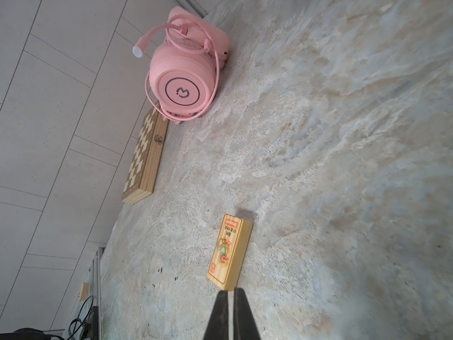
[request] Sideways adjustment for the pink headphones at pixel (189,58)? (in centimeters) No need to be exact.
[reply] Probably 5 centimeters to the left.
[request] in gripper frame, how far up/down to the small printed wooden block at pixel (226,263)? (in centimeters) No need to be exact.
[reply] You'd move 5 centimeters down.
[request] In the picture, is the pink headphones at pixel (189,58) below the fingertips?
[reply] No.
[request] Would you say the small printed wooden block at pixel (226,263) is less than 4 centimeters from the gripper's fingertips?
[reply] No
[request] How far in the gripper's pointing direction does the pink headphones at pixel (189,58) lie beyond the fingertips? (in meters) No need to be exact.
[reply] About 0.25 meters.
